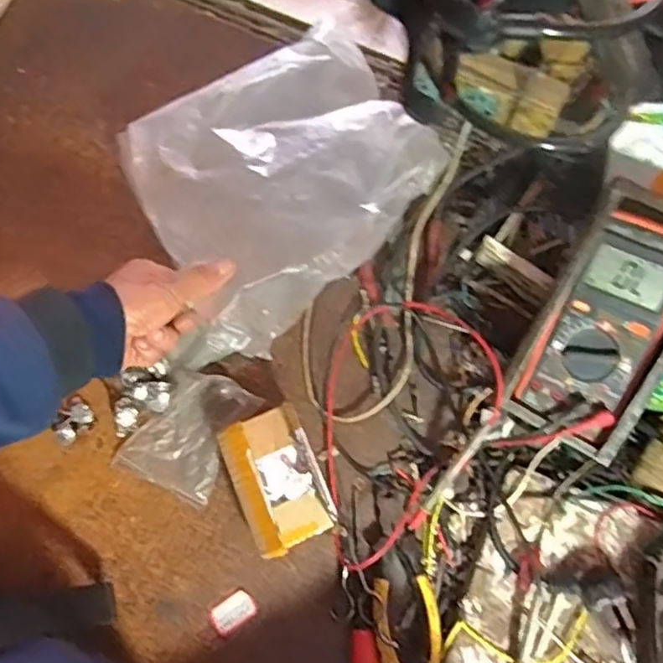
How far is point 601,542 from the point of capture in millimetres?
568

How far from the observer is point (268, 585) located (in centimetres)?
58.0

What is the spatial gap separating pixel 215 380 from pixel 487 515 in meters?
0.27

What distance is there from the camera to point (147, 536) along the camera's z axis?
582 millimetres

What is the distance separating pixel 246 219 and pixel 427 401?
0.24m

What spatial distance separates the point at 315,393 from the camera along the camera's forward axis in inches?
23.92

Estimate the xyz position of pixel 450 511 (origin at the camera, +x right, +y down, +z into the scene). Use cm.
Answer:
(10.7, 16.2, 59.2)

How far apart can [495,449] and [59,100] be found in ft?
1.84

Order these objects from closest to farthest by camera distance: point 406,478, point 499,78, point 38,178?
point 499,78 < point 406,478 < point 38,178

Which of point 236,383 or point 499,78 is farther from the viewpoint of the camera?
point 236,383

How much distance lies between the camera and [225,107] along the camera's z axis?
23.02 inches

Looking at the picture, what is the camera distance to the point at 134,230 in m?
0.65

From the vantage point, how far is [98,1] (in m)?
0.71

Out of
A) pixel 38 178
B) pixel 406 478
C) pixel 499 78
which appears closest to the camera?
pixel 499 78

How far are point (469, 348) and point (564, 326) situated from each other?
0.338 ft

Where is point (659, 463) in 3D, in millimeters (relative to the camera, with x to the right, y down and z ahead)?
(289, 116, 582)

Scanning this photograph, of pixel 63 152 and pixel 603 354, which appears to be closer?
pixel 603 354

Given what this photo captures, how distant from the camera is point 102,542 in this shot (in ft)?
1.90

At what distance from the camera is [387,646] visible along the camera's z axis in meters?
0.55

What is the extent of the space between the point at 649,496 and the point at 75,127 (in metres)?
0.65

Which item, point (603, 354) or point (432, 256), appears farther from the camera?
point (432, 256)

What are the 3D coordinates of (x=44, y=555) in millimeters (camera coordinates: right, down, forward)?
(-253, 197, 576)

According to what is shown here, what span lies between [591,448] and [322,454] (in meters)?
0.23
